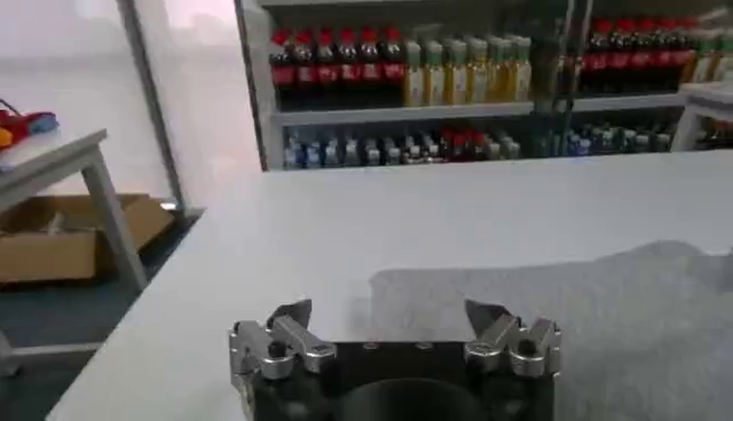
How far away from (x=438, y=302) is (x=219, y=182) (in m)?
1.938

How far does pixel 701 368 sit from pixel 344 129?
1.377m

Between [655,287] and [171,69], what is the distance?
200.9 cm

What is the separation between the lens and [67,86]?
1.787m

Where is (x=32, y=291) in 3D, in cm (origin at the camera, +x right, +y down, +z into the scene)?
(-156.0, 35.4, 174.6)

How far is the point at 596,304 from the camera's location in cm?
28.7

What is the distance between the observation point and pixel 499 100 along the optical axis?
1292mm

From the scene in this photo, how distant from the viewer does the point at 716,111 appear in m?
1.054

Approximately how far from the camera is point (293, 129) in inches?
61.48

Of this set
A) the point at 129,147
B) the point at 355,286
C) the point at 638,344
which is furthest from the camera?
the point at 129,147

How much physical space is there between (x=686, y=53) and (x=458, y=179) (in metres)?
1.294

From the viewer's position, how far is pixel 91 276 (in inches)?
68.22

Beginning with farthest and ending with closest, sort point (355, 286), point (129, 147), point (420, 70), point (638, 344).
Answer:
point (129, 147) → point (420, 70) → point (355, 286) → point (638, 344)

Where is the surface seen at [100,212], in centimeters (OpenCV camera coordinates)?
(-68.5, -0.8, 96.0)

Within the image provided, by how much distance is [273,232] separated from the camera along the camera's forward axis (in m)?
0.410

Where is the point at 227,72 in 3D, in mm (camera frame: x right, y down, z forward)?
(-664, -676, 1781)

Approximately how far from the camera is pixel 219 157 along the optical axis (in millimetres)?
1960

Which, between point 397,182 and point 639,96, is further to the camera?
point 639,96

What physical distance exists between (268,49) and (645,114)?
1.458 metres

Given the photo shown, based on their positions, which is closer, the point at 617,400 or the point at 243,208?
the point at 617,400

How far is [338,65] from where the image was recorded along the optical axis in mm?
1218

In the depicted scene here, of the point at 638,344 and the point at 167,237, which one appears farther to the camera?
the point at 167,237

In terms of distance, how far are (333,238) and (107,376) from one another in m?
0.218
